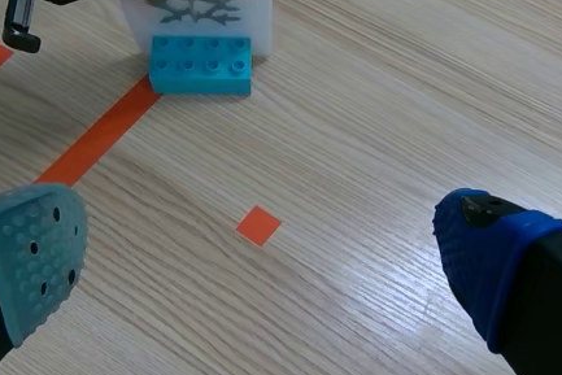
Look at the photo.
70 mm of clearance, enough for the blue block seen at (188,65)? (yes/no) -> yes
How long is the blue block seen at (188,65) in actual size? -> about 6 cm
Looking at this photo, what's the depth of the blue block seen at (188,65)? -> about 33 cm
